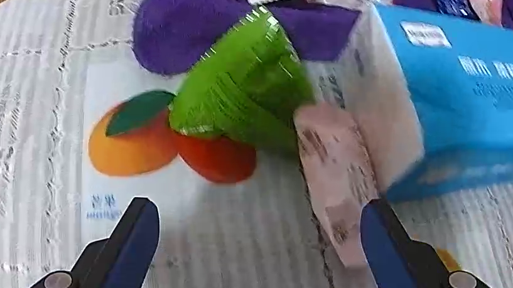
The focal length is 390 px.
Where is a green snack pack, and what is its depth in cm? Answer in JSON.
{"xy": [247, 88], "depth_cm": 16.2}
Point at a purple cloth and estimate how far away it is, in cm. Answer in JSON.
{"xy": [184, 17], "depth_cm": 18.6}
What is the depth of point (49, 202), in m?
0.15
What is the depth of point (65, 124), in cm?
17.5
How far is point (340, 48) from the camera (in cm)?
22.1
